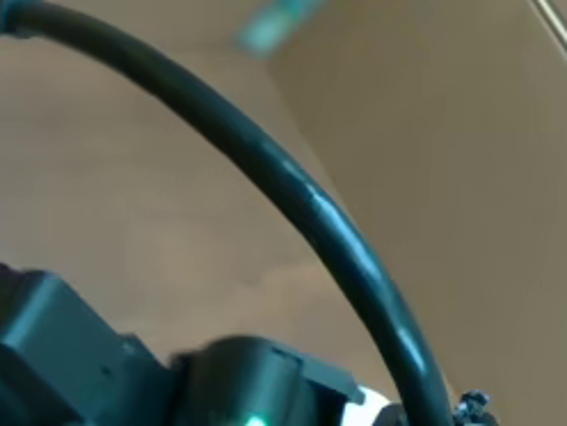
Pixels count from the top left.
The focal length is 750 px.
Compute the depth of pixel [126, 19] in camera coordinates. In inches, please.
40.2 in from the camera.

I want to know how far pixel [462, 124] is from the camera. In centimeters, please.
Pixel [462, 124] sits about 103.1 cm away.

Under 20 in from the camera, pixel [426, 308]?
No

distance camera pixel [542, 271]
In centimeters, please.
Roughly 98.5 cm.

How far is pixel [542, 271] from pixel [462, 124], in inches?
Looks like 9.3 in.

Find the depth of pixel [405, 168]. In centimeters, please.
110.0 cm, roughly.

